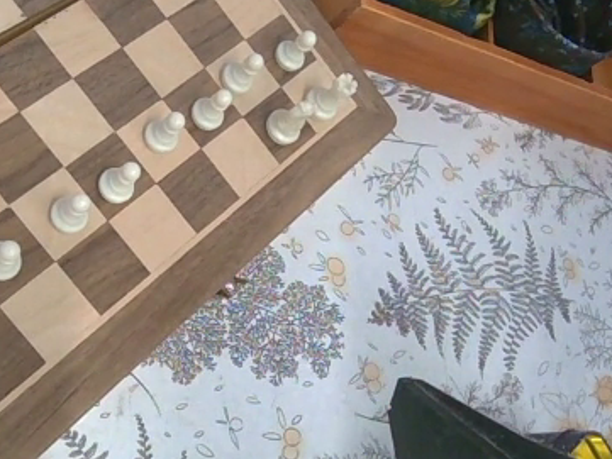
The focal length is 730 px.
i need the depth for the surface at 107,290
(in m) 0.304 meters
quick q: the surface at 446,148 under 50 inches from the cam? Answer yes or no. yes
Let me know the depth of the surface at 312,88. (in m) 0.395 meters
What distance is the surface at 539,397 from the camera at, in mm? 455 millimeters
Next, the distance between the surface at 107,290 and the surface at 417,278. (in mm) 195 millimeters
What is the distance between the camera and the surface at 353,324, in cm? 39.8 centimeters
